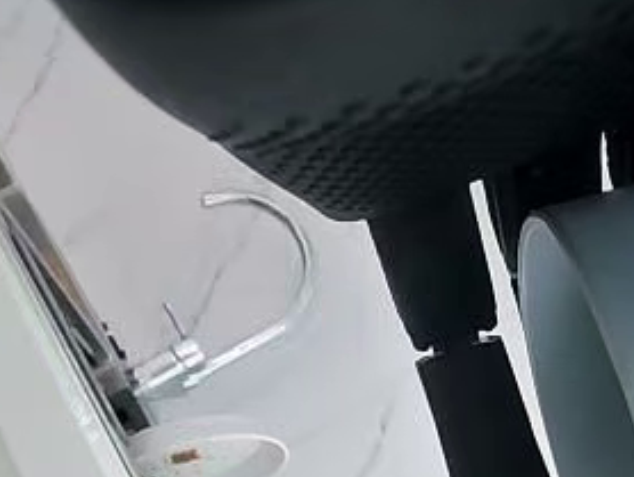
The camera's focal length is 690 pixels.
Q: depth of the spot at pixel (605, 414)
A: 0.137 m
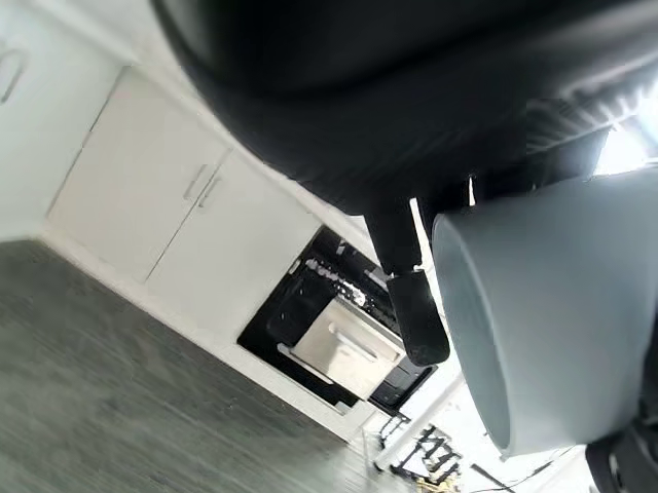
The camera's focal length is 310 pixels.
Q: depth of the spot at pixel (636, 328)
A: 0.065 m
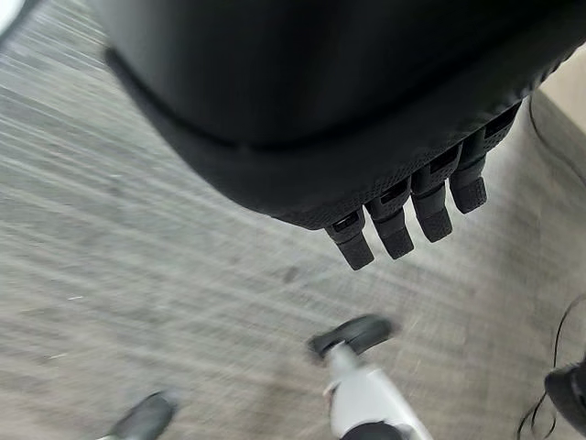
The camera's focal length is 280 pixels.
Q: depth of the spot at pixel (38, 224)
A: 0.492 m
